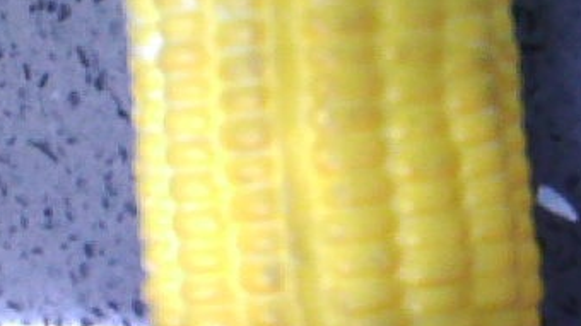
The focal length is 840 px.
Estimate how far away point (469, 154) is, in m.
0.087
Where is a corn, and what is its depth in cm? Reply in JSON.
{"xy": [342, 291], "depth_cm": 8.2}
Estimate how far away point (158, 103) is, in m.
0.089
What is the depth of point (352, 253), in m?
0.082
